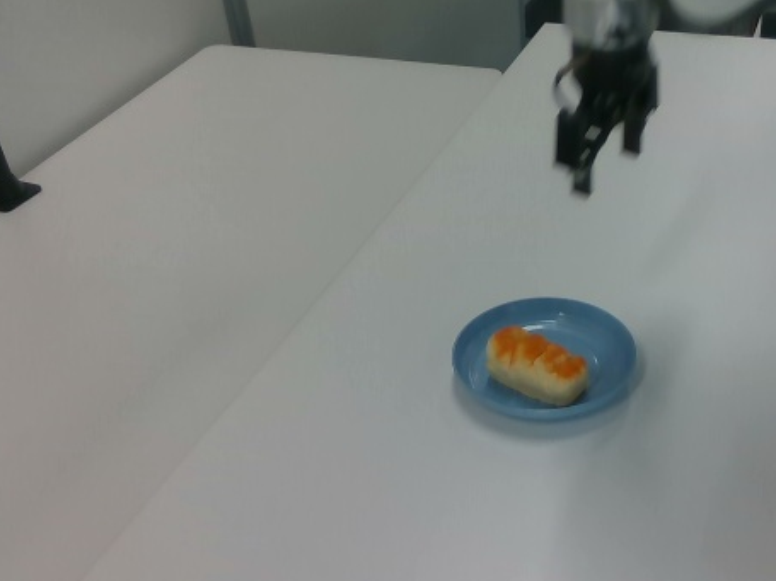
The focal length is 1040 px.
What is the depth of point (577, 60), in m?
0.985
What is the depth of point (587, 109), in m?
0.998
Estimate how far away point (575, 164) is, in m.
1.006
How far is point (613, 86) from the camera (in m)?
0.980
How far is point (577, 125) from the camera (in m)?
0.983
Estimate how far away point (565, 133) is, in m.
0.999
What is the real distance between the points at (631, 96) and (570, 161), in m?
0.091
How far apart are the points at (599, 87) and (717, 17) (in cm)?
17.4
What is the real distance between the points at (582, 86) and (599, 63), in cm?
3.4
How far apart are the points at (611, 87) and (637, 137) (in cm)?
12.4
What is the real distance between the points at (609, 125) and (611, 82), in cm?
5.2
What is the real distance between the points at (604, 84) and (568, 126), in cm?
5.2
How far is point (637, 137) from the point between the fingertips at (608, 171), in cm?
4.9
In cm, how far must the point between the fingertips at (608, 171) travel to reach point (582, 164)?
7.0
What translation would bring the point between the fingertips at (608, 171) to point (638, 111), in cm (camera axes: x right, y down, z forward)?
2.7, -5.6, -3.5
